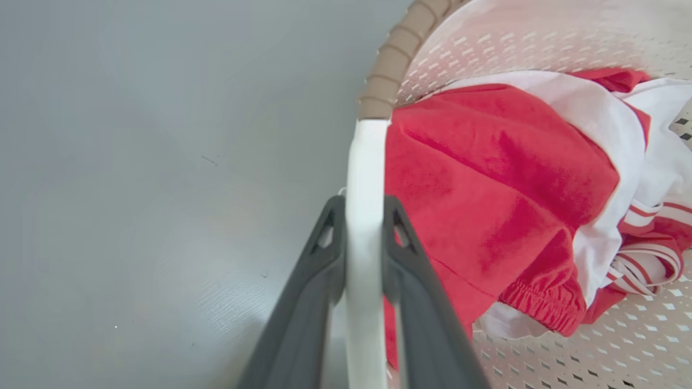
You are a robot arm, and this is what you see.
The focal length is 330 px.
- Estimate, in the real 3D scene, the distance from the spot at pixel [477, 121] to the spot at pixel [665, 350]. Answer in a sentence.
- The distance of the spot at pixel [477, 121] from the spot at pixel [665, 350] is about 19.3 centimetres.
- Q: distance between the spot at pixel [637, 150] and the spot at pixel [134, 251]? Answer in a sentence.
- Measured in 3D, the distance from the spot at pixel [637, 150] to the spot at pixel [134, 251] is 31.0 centimetres.
- between the spot at pixel [665, 350] and the spot at pixel [466, 141] which is further from camera
Answer in a sentence.
- Of the pair the spot at pixel [665, 350] and the spot at pixel [466, 141], the one farther out is the spot at pixel [665, 350].
